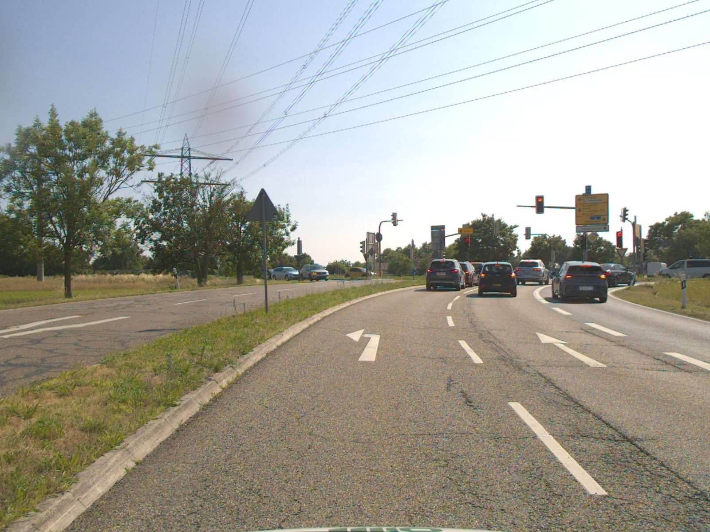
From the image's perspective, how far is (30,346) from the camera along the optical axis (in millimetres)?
12105

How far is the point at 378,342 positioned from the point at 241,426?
22.4 feet

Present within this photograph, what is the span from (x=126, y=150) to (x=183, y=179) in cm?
1002

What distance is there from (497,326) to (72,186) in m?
17.4

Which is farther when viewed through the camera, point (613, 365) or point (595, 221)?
point (595, 221)

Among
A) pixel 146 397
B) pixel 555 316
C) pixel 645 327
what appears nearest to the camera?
pixel 146 397

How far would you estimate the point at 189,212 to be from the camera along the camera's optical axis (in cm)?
4171

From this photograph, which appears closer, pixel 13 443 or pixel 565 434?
pixel 13 443

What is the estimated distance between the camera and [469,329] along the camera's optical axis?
15.8m

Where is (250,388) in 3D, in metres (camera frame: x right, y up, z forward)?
(-1.21, -1.36, 8.33)

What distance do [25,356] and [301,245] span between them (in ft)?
159

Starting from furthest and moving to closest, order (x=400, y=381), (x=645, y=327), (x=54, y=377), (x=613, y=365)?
(x=645, y=327) > (x=613, y=365) > (x=400, y=381) > (x=54, y=377)

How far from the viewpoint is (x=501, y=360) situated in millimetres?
10913

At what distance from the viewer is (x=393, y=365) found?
10.3m

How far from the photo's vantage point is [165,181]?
1626 inches

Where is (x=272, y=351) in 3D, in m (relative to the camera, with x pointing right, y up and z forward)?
(-1.32, -1.30, 11.44)

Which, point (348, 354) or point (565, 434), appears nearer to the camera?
point (565, 434)

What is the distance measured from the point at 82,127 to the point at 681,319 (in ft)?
74.8

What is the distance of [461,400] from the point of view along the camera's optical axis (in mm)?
7840

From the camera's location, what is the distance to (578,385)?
881 centimetres

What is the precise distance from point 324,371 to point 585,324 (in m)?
9.78

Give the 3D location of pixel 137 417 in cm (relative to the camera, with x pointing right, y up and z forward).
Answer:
(-189, -125, 620)

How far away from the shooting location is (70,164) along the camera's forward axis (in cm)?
2915
